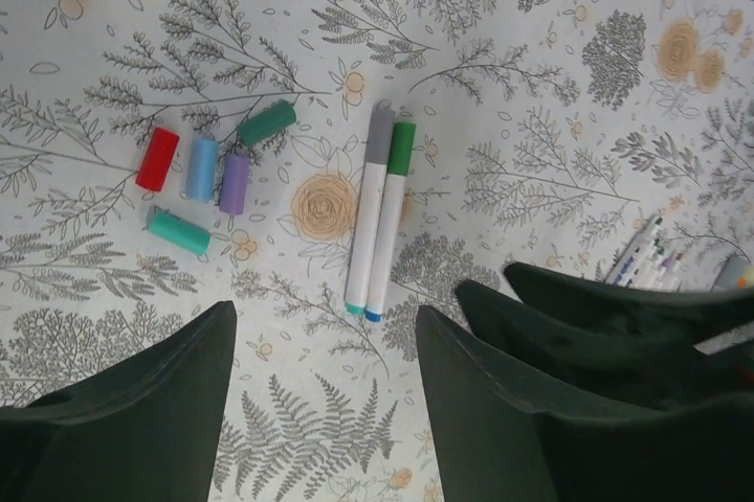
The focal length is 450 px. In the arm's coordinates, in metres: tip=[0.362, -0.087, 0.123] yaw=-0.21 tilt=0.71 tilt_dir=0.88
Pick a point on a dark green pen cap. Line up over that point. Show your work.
Dark green pen cap: at (266, 124)
Where the gripper would land: (256, 240)
Error right in the picture ~ 0.005 m
Error up in the picture ~ 0.062 m
Picture right, in the arm's axes = (cos(yaw), sin(yaw)) = (cos(-0.21), sin(-0.21)) = (0.978, -0.208)
Picture up, in the arm's axes = (-sin(yaw), cos(yaw)) = (0.208, 0.978)
Move = error right * picture right + error up * picture up = 0.005 * (0.978, -0.208) + 0.062 * (0.208, 0.978) = (0.018, 0.060) m
Goal = tip + move = (0.362, -0.087) + (0.018, 0.060) = (0.380, -0.027) m
Length of the move = sqrt(0.018**2 + 0.060**2) = 0.063 m
Lined up already (within 0.02 m)? 0.063 >= 0.02, so no
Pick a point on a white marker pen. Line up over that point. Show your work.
White marker pen: at (383, 114)
Where the gripper would land: (256, 240)
Error right in the picture ~ 0.073 m
Error up in the picture ~ 0.069 m
Picture right, in the arm's axes = (cos(yaw), sin(yaw)) = (cos(-0.21), sin(-0.21)) = (0.978, -0.208)
Picture up, in the arm's axes = (-sin(yaw), cos(yaw)) = (0.208, 0.978)
Move = error right * picture right + error up * picture up = 0.073 * (0.978, -0.208) + 0.069 * (0.208, 0.978) = (0.086, 0.052) m
Goal = tip + move = (0.362, -0.087) + (0.086, 0.052) = (0.448, -0.035) m
Length of the move = sqrt(0.086**2 + 0.052**2) = 0.100 m
Lined up already (within 0.02 m)? 0.100 >= 0.02, so no
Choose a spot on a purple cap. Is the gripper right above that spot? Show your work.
Purple cap: at (236, 177)
Where the gripper would land: (256, 240)
Error right in the picture ~ -0.012 m
Error up in the picture ~ 0.035 m
Picture right, in the arm's axes = (cos(yaw), sin(yaw)) = (cos(-0.21), sin(-0.21)) = (0.978, -0.208)
Picture up, in the arm's axes = (-sin(yaw), cos(yaw)) = (0.208, 0.978)
Move = error right * picture right + error up * picture up = -0.012 * (0.978, -0.208) + 0.035 * (0.208, 0.978) = (-0.004, 0.037) m
Goal = tip + move = (0.362, -0.087) + (-0.004, 0.037) = (0.358, -0.050) m
Length of the move = sqrt((-0.004)**2 + 0.037**2) = 0.037 m
Lined up (within 0.02 m)? 0.037 >= 0.02, so no
